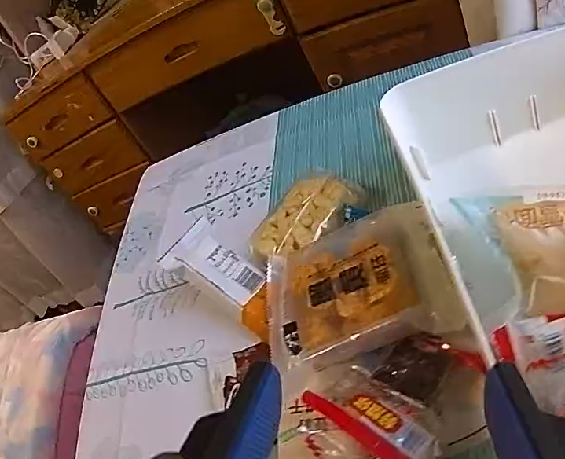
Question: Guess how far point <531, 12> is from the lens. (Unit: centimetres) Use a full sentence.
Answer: Relative to the camera, point <531, 12> sits at a depth of 44.8 centimetres.

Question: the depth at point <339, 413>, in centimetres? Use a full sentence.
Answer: Seen from the camera, point <339, 413> lies at a depth of 25.5 centimetres.

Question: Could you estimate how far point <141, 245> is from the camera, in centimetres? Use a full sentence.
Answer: The distance between the lens and point <141, 245> is 52.9 centimetres.

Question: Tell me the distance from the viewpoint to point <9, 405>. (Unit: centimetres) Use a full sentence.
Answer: The camera is separated from point <9, 405> by 63.3 centimetres.

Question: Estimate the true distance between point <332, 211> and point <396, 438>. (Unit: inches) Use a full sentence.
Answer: Point <396, 438> lies at a distance from point <332, 211> of about 7.6 inches.

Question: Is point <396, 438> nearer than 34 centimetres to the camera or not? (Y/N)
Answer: Y

